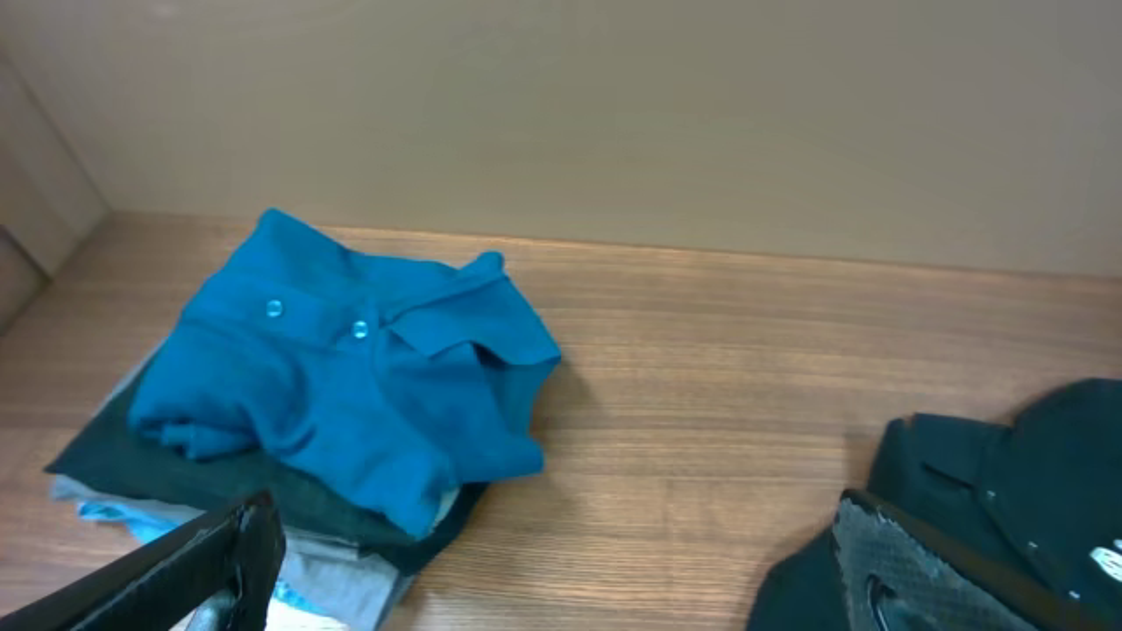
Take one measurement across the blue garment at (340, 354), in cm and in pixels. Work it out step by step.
True size ≈ 24.7 cm
Edge pixels: (189, 302), (527, 419)
Size in the image = √((527 - 189)² + (419 - 302)²) = 358 px
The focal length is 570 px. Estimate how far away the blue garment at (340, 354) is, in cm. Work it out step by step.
Depth = focal length × true size / size in the image = 570 × 24.7 / 358 = 39.3 cm
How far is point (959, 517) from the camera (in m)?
0.450
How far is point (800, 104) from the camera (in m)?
0.498
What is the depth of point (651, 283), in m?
0.613
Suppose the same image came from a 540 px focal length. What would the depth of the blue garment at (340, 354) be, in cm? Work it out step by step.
Depth = focal length × true size / size in the image = 540 × 24.7 / 358 = 37.3 cm
